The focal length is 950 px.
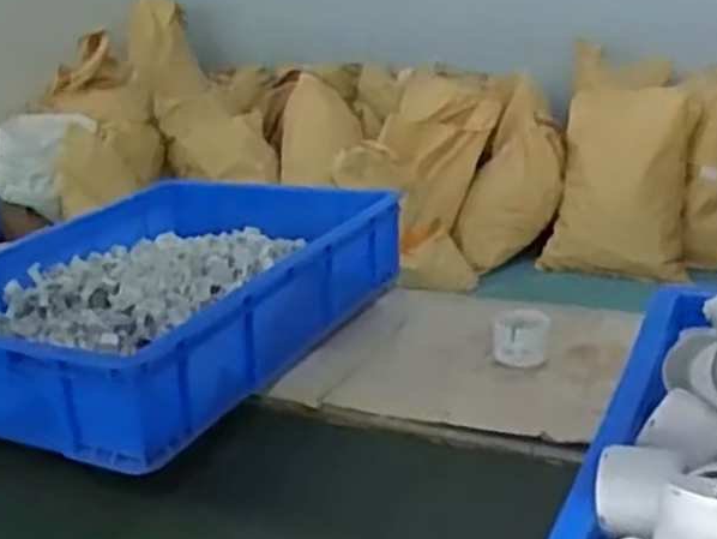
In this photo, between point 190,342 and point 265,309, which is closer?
point 190,342

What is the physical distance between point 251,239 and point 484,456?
1.373ft

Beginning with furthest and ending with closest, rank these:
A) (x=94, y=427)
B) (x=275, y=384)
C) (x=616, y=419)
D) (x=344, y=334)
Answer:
(x=344, y=334), (x=275, y=384), (x=94, y=427), (x=616, y=419)

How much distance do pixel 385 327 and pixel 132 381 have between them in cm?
44.5

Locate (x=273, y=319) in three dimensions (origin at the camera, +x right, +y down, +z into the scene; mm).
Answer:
(-93, 55, 1043)

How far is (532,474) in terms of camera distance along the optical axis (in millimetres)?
899

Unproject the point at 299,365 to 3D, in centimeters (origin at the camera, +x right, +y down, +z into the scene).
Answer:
(-6.8, 10.8, 107.2)

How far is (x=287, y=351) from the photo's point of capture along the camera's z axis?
1076 millimetres

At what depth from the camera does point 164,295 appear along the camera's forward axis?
3.496 ft

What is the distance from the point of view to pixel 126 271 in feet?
3.871

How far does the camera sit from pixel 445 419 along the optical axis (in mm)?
975

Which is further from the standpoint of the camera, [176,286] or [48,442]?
[176,286]

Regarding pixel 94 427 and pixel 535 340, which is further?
pixel 535 340

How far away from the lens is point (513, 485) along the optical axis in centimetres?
90.0

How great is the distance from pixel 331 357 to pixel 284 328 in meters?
0.073

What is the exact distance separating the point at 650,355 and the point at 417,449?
0.828 feet

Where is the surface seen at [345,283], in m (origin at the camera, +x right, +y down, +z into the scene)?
(-0.017, 0.018, 1.186)

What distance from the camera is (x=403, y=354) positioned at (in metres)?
1.132

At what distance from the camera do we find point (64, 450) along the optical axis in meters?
0.899

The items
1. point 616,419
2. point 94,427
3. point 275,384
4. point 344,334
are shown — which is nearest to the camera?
point 616,419

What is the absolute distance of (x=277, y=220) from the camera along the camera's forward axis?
53.70 inches

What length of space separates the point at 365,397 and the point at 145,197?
520 millimetres

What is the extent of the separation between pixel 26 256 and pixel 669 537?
2.966ft
